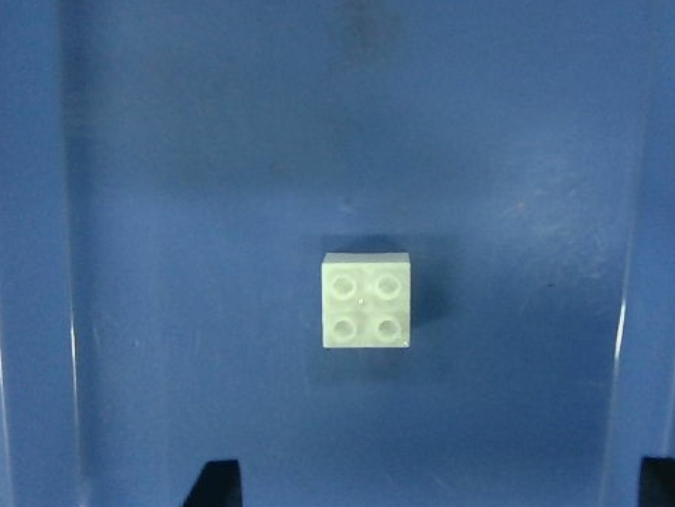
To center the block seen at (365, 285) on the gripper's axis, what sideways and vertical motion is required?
Left 23 millimeters / up 29 millimeters.
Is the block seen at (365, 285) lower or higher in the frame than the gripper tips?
Higher.
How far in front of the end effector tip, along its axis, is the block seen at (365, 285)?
85 millimeters.
